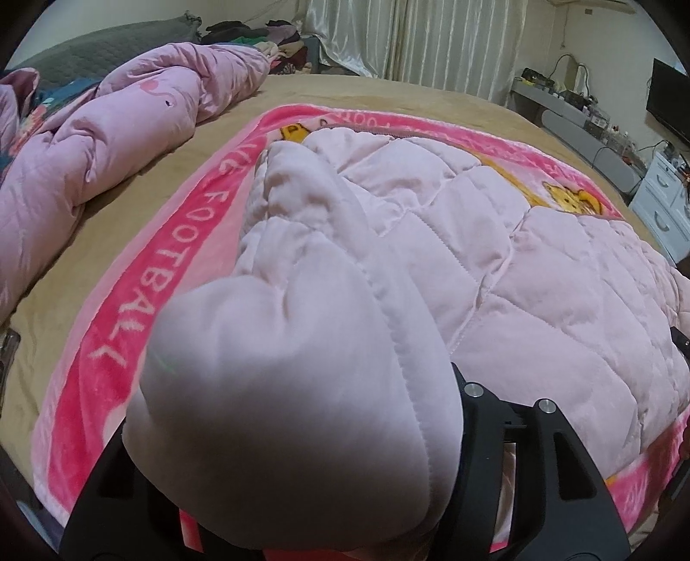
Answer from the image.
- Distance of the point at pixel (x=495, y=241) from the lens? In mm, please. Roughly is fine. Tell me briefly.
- Around 148 millimetres.
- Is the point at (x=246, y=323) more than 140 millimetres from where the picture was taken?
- no
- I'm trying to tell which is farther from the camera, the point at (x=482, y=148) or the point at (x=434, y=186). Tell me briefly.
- The farther one is the point at (x=482, y=148).
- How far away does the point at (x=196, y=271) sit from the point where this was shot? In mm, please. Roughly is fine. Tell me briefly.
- It's 246 millimetres away.
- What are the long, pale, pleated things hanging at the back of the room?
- Curtains
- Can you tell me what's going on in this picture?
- A black gripper is at a pale pink quilted item lying on a bright pink patterned blanket on a bed, with a cluttered bedroom behind it.
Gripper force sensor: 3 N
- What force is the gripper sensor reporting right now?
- The gripper force sensor reads 3 N.
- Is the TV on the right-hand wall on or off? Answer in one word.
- Off
